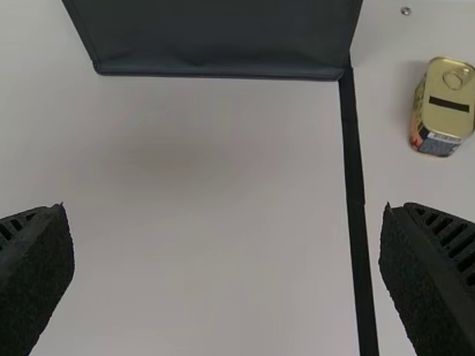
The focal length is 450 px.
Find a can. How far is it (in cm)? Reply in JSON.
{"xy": [446, 93], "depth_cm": 47.6}
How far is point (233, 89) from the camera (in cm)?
53.0
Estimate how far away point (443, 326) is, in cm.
8.0
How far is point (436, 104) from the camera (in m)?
0.47
